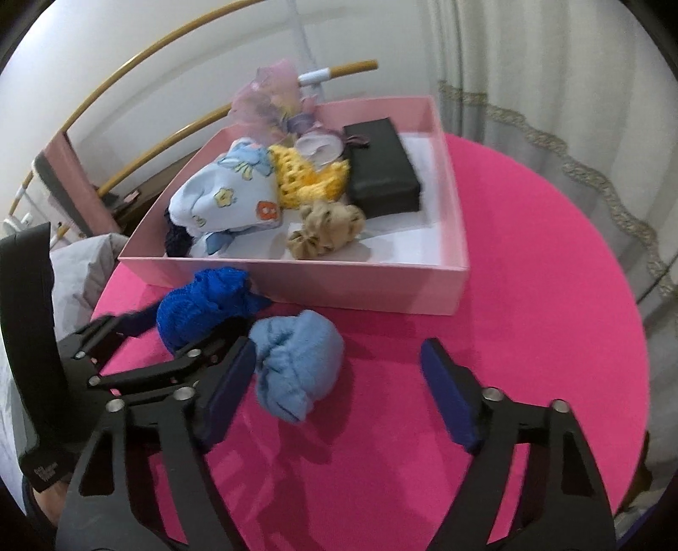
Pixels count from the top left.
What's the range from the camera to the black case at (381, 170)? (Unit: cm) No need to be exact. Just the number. 19
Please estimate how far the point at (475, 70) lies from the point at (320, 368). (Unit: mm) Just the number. 1355
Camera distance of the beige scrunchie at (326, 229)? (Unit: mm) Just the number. 167
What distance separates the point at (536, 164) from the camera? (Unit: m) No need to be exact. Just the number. 0.78
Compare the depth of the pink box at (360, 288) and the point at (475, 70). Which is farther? point at (475, 70)
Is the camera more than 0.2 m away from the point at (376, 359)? nope
